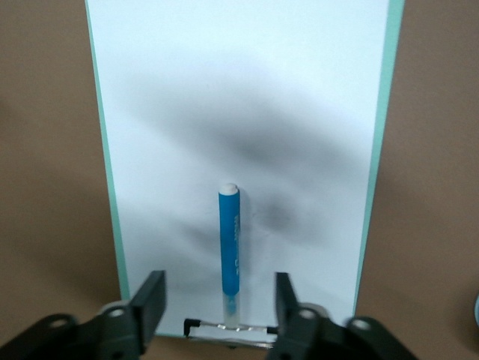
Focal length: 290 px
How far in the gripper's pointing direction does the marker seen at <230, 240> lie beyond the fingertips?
73 millimetres
